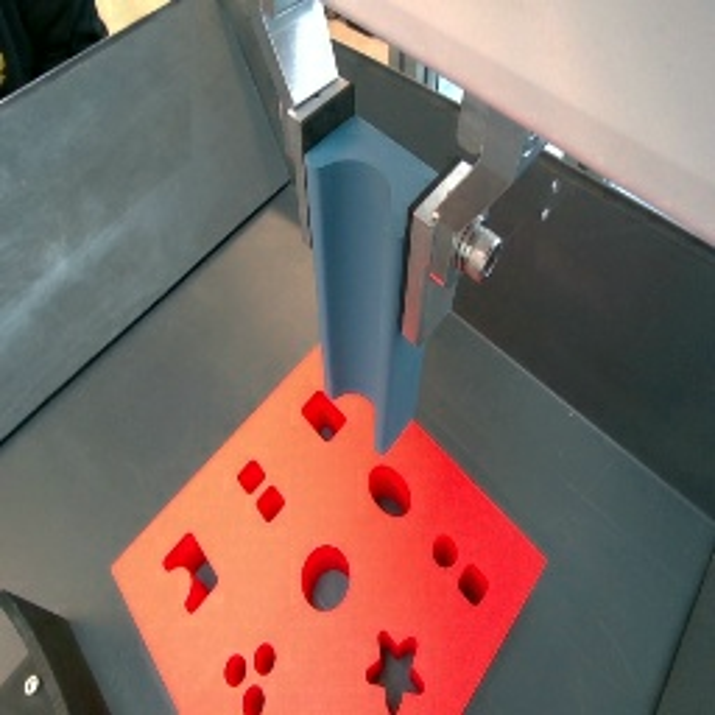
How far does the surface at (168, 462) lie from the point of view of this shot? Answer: 41.7 cm
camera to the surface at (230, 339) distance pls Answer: 47.8 cm
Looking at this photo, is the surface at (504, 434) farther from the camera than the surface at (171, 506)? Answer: yes
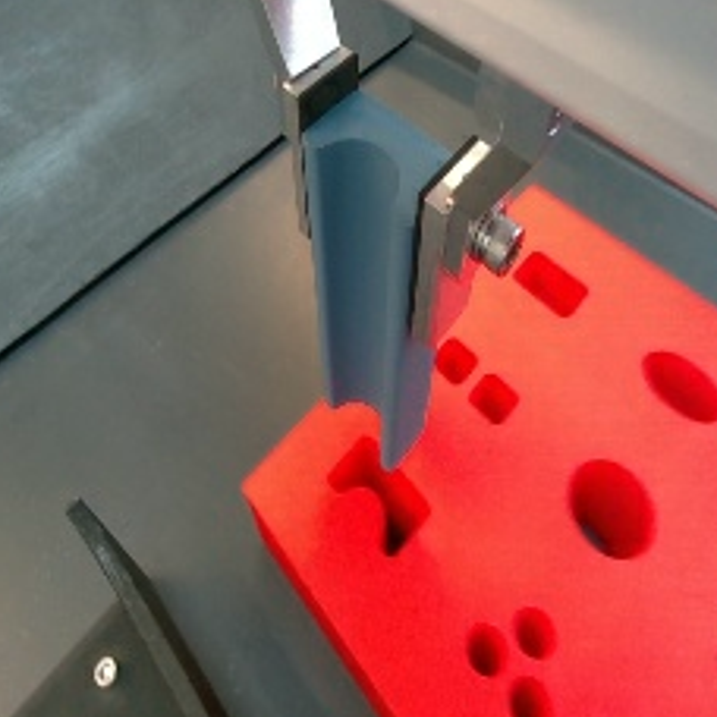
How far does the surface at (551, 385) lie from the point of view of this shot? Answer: 24.3 cm
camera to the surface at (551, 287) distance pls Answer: 28.9 cm
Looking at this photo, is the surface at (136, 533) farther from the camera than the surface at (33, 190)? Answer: no
